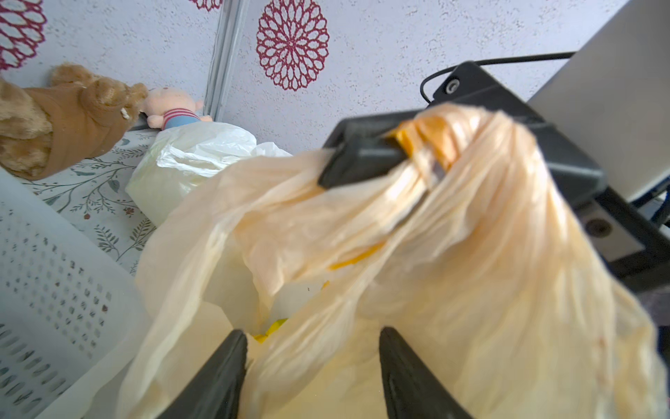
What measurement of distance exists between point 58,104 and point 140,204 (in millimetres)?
157

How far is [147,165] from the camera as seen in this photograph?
31.9 cm

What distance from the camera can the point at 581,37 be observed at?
1.505ft

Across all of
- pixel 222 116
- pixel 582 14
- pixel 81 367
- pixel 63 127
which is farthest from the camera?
pixel 222 116

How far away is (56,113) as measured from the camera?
0.979ft

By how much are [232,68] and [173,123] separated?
30.1 cm

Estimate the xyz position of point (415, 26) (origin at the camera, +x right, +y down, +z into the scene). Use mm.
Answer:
(220, -383, 528)

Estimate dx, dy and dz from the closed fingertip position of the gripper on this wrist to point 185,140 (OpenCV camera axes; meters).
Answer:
(-0.189, -0.140, 0.238)

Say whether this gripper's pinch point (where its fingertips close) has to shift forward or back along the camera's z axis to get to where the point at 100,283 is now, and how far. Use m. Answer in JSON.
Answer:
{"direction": "forward", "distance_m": 0.090}

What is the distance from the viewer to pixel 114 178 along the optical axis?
383 millimetres

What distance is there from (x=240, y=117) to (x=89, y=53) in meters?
0.372

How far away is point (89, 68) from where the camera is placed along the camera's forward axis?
42.1 centimetres

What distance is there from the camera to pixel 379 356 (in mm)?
90

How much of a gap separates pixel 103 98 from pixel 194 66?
0.352 metres

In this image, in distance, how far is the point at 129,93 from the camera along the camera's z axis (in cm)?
40.5

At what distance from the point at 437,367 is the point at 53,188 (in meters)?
0.485

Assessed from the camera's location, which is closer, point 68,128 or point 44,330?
point 44,330

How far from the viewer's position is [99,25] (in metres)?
0.404

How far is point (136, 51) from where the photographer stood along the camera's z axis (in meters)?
0.477

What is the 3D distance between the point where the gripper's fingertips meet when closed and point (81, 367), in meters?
0.260

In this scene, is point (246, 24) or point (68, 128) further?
point (246, 24)

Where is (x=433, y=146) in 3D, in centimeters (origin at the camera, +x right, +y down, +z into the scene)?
(2.5, -1.3, 5.1)

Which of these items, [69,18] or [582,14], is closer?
[69,18]

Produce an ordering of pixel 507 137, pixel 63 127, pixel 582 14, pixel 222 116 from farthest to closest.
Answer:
1. pixel 222 116
2. pixel 582 14
3. pixel 63 127
4. pixel 507 137

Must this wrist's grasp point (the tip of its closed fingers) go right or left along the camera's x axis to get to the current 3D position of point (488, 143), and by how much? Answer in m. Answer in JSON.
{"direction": "right", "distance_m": 0.037}

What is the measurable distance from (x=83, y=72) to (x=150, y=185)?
9.58 inches

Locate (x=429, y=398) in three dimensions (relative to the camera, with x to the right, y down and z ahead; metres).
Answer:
(0.030, 0.048, 0.062)
